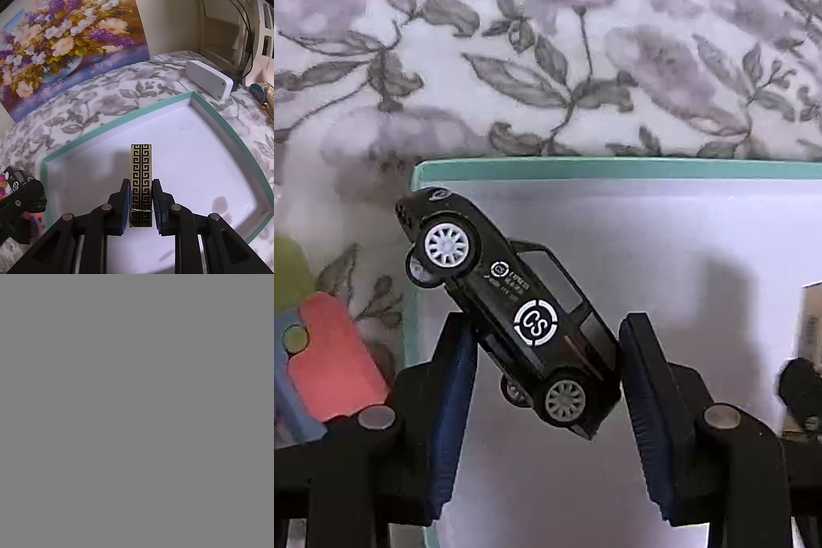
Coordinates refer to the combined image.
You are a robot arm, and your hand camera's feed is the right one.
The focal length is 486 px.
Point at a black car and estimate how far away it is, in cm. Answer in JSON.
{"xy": [513, 307], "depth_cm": 10.3}
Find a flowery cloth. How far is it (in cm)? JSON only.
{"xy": [466, 32], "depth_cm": 25.9}
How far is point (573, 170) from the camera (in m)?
0.203
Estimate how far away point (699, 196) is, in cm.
23.6
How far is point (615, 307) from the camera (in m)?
0.202
